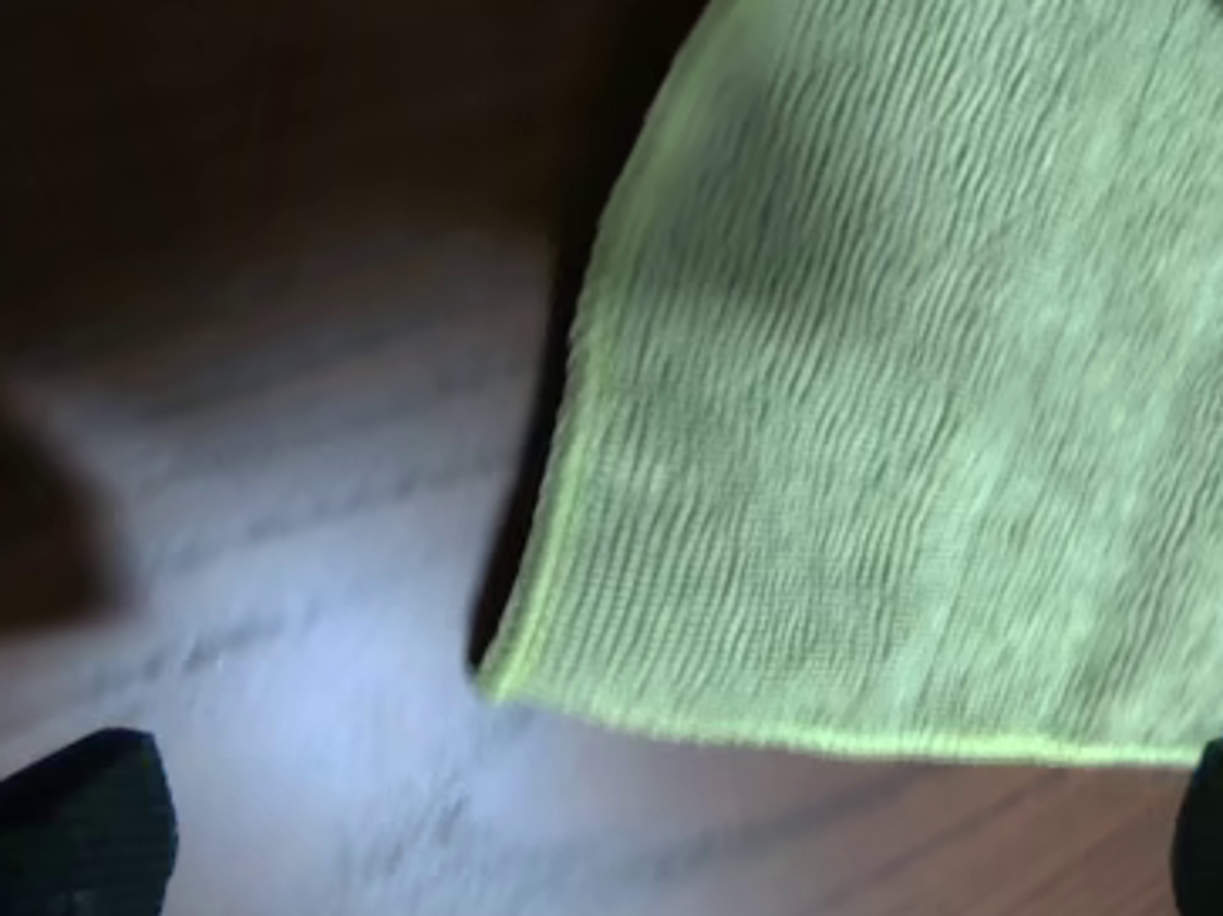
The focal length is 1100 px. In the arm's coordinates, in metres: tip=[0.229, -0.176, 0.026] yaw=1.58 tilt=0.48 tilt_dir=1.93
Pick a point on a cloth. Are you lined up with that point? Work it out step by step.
Cloth: at (1160, 274)
Going straight down, the gripper lands at: (525, 631)
Error right in the picture ≈ 0.094 m
Error up in the picture ≈ 0.034 m
Picture right, in the arm's axes = (cos(yaw), sin(yaw)) = (cos(1.58), sin(1.58)) = (-0.009, 1.000)
Picture up, in the arm's axes = (-sin(yaw), cos(yaw)) = (-1.000, -0.009)
Move = error right × picture right + error up × picture up = 0.094 × (-0.009, 1.000) + 0.034 × (-1.000, -0.009) = (-0.035, 0.094) m
Goal = tip + move = (0.229, -0.176) + (-0.035, 0.094) = (0.194, -0.082) m
Length of the move = √((-0.035)² + 0.094²) = 0.100 m
Lined up (within 0.02 m)? 0.100 ≥ 0.02, so no
